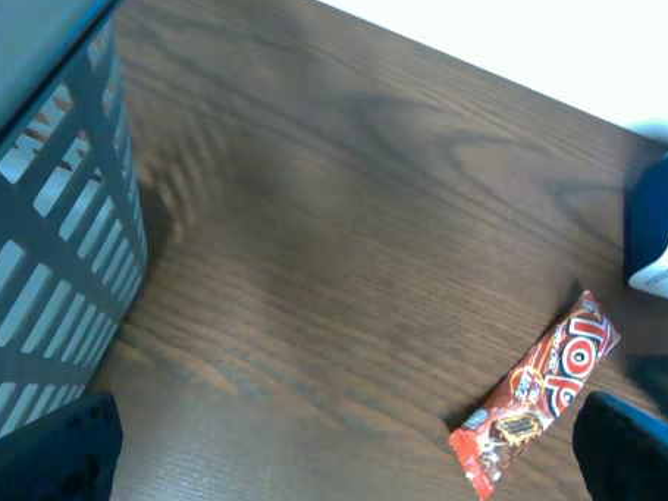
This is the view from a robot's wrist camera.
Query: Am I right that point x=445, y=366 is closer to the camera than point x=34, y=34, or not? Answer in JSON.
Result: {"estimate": false}
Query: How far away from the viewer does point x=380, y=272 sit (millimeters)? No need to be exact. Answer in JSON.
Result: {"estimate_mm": 371}
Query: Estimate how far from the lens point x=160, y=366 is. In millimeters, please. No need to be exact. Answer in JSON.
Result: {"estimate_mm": 320}
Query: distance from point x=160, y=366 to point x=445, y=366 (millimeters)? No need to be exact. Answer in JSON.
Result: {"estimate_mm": 204}
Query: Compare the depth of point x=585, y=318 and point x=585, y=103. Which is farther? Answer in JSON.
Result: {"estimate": "point x=585, y=103"}
